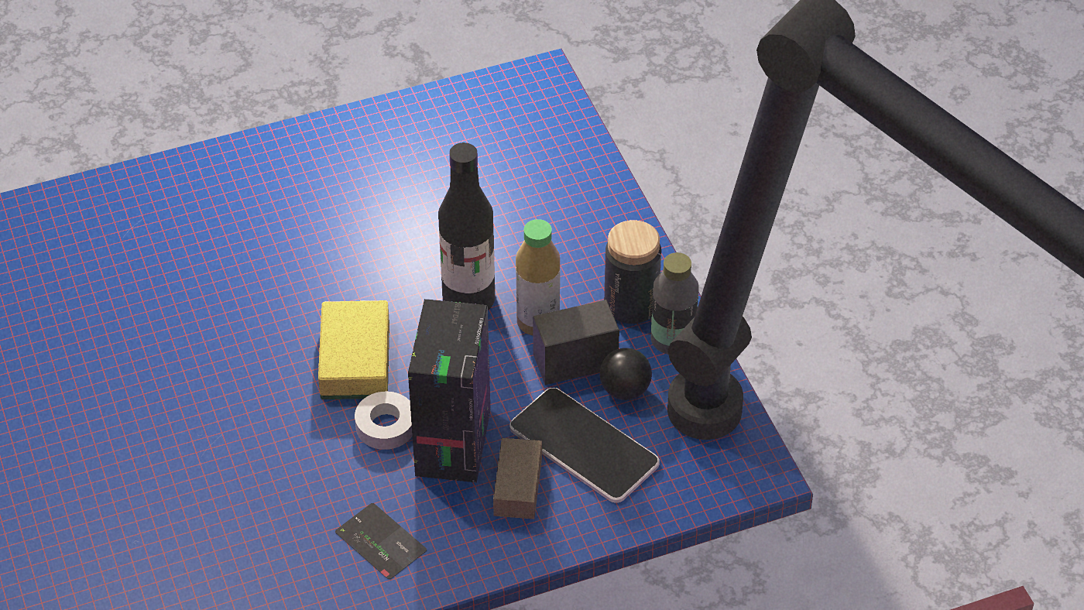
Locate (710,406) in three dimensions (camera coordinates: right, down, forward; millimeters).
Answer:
(180, 109, 2530)

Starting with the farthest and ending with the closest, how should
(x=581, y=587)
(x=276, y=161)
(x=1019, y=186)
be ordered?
(x=581, y=587), (x=276, y=161), (x=1019, y=186)

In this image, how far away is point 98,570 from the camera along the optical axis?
96.00 inches

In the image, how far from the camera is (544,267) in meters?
2.567

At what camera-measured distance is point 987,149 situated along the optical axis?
203.4cm

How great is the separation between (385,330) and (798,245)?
1.343 meters

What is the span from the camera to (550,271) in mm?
2573

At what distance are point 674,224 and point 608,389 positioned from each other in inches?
51.33

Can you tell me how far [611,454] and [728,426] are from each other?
13.1 centimetres

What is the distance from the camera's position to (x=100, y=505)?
2.493m

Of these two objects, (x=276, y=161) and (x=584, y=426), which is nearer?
(x=584, y=426)

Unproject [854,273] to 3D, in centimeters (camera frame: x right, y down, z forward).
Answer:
(49.7, -5.0, 376.7)

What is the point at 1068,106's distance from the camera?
158.24 inches

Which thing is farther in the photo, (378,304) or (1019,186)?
(378,304)

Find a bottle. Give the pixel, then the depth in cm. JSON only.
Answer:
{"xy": [673, 300], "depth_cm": 256.3}

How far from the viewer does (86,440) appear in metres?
2.550

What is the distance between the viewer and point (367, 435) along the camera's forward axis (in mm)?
2532

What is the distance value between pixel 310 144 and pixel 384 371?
402 mm

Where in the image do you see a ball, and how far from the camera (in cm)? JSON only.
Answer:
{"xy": [626, 374], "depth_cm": 254.5}
